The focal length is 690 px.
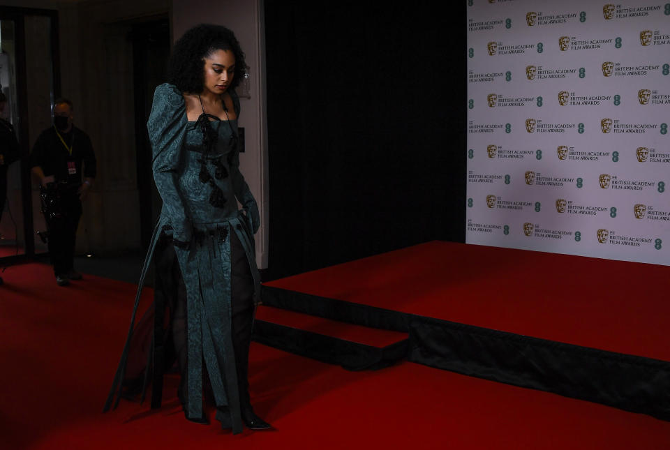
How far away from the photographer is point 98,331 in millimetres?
4168

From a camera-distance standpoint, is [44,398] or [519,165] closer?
[44,398]

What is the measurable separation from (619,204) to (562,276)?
73cm

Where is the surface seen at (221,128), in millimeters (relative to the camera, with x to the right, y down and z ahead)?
(-438, -375, 2672)

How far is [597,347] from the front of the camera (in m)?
2.95

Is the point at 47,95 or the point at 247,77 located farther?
the point at 47,95

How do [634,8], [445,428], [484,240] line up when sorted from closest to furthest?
1. [445,428]
2. [634,8]
3. [484,240]

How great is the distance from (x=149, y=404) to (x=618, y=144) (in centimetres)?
327

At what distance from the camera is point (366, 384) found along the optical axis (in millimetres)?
3170

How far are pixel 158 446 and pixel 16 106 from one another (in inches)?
197

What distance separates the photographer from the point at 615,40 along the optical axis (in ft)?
14.3

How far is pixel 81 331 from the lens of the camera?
4.19 metres

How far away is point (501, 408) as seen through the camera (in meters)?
2.90

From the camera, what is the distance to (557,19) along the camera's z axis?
4.59 meters

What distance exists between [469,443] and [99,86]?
19.1ft

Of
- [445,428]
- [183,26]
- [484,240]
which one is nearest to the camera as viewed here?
[445,428]

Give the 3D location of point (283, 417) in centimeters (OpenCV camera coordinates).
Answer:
(-21, 79, 282)

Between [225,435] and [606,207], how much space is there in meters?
3.02

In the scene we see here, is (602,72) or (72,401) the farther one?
(602,72)

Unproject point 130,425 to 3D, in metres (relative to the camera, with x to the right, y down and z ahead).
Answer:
(-0.81, 0.80, 2.76)

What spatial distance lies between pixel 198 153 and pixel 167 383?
1.18m

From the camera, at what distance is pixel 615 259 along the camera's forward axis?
4.54m

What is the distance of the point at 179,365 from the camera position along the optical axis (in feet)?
9.24
